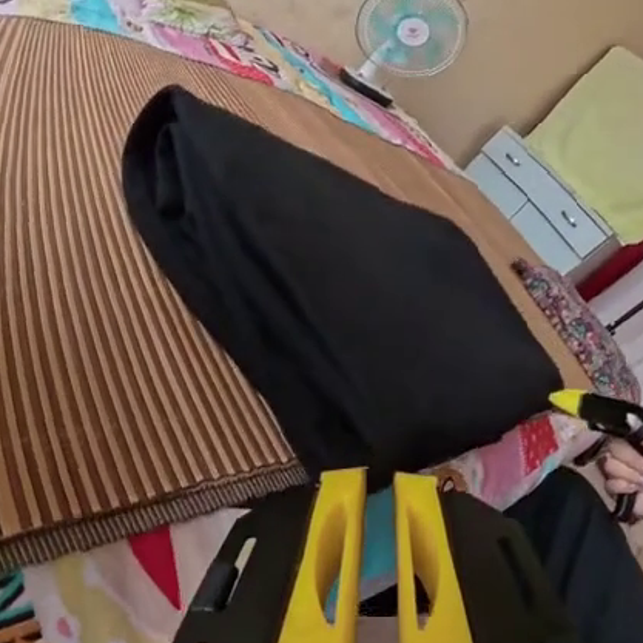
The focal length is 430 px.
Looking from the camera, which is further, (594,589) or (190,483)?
(594,589)

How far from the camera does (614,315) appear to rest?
2331 mm

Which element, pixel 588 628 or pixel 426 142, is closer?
pixel 588 628

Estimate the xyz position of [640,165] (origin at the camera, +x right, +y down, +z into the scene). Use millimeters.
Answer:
(1667, -1026, 2027)

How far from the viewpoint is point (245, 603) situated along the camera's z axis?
2.76 inches

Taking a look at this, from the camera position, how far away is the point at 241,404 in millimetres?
268

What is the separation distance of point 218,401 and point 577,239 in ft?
7.83

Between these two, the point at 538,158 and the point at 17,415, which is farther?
the point at 538,158

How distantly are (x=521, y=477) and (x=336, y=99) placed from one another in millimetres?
1207

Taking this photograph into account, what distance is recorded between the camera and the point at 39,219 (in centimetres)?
29.7

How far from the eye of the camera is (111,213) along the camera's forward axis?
13.60 inches

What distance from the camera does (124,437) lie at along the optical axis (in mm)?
209

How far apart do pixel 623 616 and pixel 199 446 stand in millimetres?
482

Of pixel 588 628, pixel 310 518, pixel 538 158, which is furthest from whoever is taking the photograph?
pixel 538 158

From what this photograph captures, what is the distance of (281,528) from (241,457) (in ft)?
0.50

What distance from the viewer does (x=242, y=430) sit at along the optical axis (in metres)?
0.25

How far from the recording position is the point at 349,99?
1391mm

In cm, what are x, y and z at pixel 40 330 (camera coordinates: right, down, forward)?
(-16.0, -0.7, 23.0)

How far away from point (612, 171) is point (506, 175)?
607mm

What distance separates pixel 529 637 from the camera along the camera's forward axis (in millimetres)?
57

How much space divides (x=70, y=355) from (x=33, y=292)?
56 millimetres

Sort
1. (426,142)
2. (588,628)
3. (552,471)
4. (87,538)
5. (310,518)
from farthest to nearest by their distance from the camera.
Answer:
1. (426,142)
2. (552,471)
3. (588,628)
4. (87,538)
5. (310,518)

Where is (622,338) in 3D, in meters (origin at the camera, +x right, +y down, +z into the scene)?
(1.813, -0.025, 2.303)
